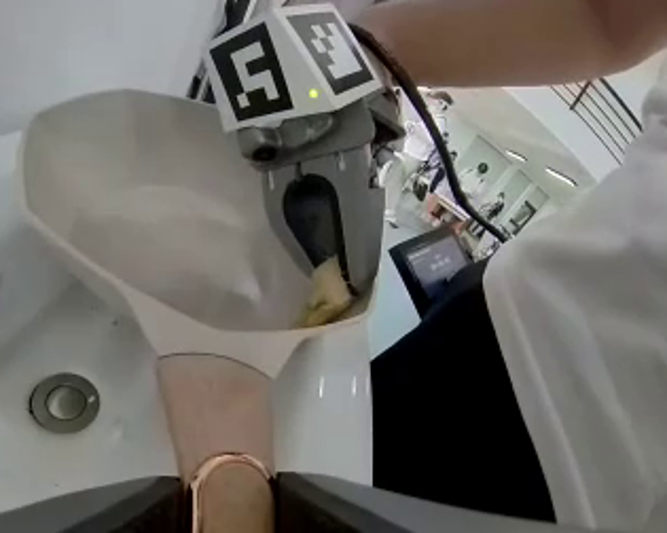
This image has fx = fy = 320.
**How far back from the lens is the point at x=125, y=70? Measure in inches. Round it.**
14 in

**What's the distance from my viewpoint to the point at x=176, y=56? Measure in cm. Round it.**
46 cm

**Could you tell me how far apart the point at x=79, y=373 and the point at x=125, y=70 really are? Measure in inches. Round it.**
17 in

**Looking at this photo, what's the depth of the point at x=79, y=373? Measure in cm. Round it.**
20 cm

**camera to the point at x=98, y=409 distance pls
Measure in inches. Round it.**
7 in

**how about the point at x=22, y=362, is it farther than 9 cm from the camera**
yes

